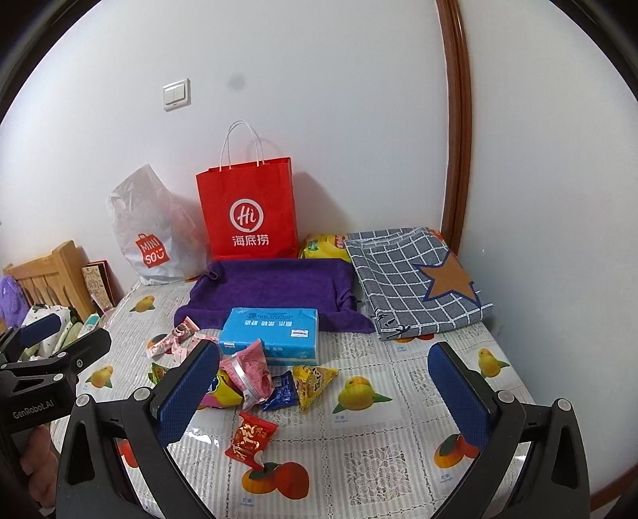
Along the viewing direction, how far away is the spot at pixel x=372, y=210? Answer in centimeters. 69.3 cm
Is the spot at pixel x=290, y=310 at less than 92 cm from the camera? yes
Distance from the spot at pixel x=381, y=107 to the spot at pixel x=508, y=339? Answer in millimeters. 680 mm
